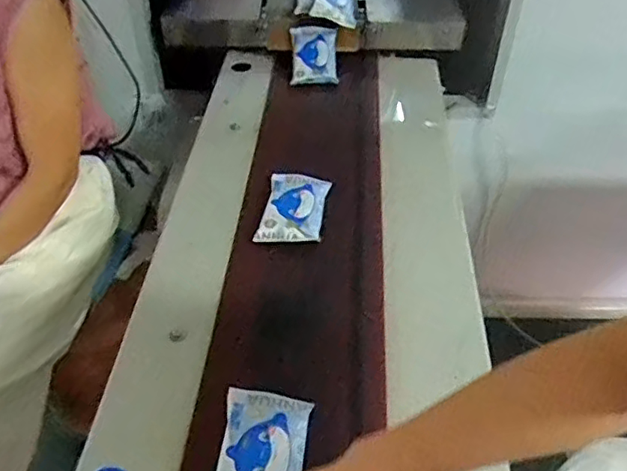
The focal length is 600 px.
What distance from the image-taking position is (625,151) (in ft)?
5.07

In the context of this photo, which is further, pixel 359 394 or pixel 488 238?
pixel 488 238

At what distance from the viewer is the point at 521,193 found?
144.3cm

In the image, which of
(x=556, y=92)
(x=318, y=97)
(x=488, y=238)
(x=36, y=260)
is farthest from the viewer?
(x=488, y=238)

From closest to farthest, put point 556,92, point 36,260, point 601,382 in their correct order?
point 601,382, point 36,260, point 556,92

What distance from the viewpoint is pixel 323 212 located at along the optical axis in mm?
832

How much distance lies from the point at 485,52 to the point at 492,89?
0.383ft

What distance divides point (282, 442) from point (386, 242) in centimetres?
32.2

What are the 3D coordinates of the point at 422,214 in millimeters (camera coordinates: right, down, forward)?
(155, -29, 854)

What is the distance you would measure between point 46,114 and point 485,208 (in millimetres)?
1033

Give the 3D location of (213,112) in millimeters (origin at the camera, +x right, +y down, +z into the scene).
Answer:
(-175, -215, 1046)

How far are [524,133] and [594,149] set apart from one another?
0.653 ft

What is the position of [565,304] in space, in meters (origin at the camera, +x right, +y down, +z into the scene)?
(0.738, 0.203, 1.747)

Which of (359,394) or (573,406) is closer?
(573,406)

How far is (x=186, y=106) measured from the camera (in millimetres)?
1340

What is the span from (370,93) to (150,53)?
46.7 cm

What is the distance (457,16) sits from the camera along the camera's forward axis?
124.7cm

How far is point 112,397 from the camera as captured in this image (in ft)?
2.10

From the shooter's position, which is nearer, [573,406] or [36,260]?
[573,406]

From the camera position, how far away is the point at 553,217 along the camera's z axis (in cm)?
148.7

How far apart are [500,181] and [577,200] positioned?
0.20 meters

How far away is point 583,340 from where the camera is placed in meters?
0.40

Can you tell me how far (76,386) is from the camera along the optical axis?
3.850 feet
